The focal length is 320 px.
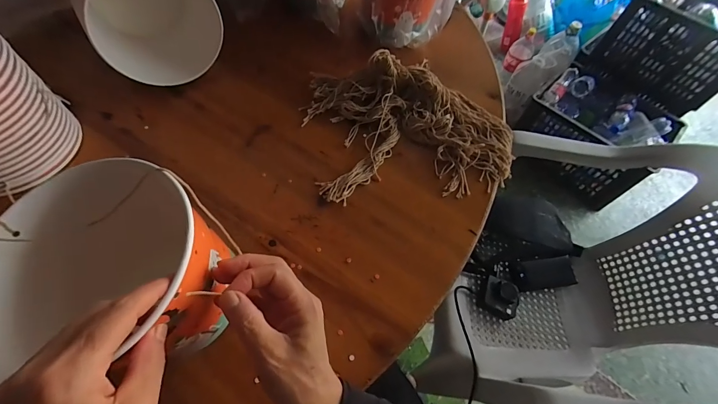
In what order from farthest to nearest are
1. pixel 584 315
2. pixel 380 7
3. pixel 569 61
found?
pixel 569 61, pixel 584 315, pixel 380 7

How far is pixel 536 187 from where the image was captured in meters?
1.350

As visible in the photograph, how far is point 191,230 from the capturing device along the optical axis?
0.763ft

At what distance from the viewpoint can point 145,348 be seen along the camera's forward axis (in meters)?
0.203

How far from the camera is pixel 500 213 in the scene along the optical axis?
0.811m

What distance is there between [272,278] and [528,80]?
151.5 centimetres

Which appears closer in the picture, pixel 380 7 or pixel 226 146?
pixel 226 146

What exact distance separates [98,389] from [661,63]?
164.9cm

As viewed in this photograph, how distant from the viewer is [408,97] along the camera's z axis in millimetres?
519

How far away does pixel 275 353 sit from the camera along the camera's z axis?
0.226m

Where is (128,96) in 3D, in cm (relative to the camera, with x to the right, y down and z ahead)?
(-35.7, -16.3, 50.2)

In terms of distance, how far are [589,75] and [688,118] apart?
2.114ft

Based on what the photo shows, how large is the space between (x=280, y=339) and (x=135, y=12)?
56.0cm

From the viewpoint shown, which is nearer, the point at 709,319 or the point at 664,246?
the point at 709,319

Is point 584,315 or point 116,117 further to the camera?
point 584,315

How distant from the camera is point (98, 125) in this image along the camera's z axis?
0.465m

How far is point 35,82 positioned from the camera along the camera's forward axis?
392 millimetres

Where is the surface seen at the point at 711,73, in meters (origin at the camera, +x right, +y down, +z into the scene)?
(1.143, -0.417, 1.053)

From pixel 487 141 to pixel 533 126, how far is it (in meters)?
1.041

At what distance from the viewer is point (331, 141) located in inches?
18.80

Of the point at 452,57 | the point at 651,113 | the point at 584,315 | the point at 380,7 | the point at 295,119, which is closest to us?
the point at 295,119

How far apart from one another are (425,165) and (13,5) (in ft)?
2.380

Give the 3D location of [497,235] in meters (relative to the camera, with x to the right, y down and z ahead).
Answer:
(0.349, 0.085, 0.821)
